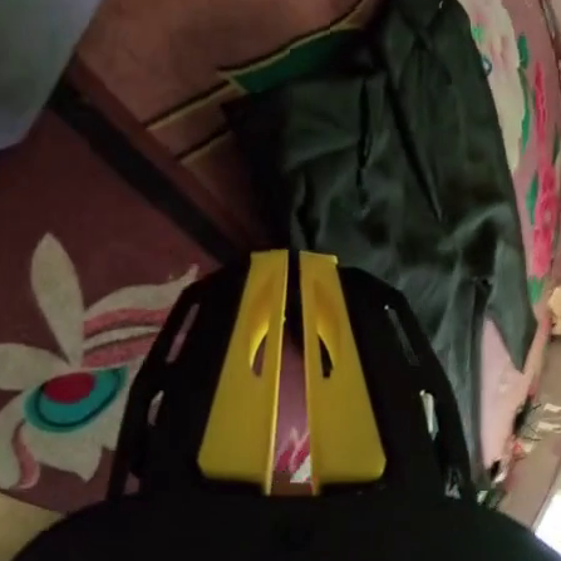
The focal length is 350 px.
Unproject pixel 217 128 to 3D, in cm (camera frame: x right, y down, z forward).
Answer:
(-4.0, -9.4, 20.5)

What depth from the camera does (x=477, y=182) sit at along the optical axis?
453mm

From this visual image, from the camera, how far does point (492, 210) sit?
0.48 meters

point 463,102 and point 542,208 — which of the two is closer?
point 463,102

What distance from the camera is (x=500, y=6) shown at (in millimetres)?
563

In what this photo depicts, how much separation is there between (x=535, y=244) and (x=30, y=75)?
47.21 inches

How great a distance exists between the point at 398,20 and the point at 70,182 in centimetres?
32.7

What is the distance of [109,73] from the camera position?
0.508 ft

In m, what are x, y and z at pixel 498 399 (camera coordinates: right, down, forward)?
(0.613, 0.345, 0.854)

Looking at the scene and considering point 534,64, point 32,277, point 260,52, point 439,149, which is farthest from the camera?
point 534,64

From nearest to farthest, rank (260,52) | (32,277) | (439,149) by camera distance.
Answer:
(32,277), (260,52), (439,149)

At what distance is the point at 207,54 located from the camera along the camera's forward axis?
188 mm

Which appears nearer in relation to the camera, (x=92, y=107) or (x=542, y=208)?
(x=92, y=107)

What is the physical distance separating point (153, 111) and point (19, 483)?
23.6 centimetres

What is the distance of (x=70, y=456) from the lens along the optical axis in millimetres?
180

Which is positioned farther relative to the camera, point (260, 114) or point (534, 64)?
point (534, 64)

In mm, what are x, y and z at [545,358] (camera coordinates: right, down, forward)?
(1333, 412, 1462)

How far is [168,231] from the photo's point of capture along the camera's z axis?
198 mm

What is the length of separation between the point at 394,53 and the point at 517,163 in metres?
0.61

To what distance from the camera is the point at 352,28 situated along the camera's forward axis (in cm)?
26.6

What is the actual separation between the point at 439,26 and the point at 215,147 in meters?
0.33

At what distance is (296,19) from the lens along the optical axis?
0.23 m

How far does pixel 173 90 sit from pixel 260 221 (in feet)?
0.33
